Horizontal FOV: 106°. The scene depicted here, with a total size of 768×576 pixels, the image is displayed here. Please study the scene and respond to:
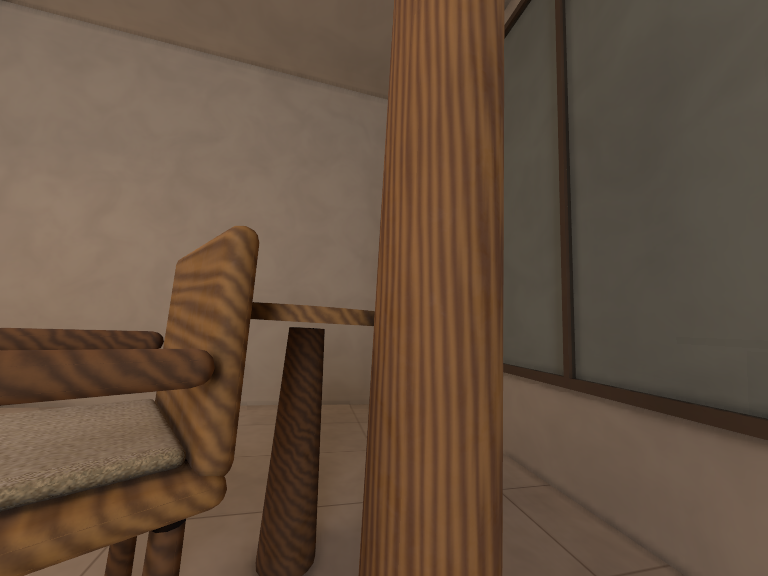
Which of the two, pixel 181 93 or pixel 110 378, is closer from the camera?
pixel 110 378

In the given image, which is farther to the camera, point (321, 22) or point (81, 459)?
point (321, 22)

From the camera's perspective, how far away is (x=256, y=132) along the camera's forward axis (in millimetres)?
2766

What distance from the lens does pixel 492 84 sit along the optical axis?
64.6 cm

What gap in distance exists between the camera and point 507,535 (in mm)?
1072

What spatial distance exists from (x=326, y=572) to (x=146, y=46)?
4009 millimetres

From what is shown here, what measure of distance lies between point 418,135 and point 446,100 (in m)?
0.091

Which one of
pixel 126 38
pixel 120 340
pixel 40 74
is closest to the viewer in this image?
pixel 120 340

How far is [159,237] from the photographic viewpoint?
2460 mm

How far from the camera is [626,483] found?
1122mm

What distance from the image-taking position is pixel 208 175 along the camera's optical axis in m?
2.614

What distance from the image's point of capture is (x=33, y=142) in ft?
7.582

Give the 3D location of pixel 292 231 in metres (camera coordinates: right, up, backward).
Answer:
(-0.870, 0.537, -2.747)

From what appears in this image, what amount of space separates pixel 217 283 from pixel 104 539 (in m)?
0.358

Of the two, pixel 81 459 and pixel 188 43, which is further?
pixel 188 43

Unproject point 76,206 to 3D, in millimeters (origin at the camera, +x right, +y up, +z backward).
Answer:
(-2485, 659, -2335)

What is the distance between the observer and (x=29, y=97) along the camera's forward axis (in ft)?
7.671

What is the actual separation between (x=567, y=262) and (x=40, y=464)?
69.81 inches

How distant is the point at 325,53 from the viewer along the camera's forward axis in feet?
8.743

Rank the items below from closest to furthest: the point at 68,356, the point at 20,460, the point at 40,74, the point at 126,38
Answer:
the point at 68,356, the point at 20,460, the point at 40,74, the point at 126,38

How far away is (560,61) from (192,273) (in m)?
2.070

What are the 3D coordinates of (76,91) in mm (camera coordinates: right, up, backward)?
(-2582, 1650, -2426)

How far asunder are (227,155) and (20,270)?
69.97 inches
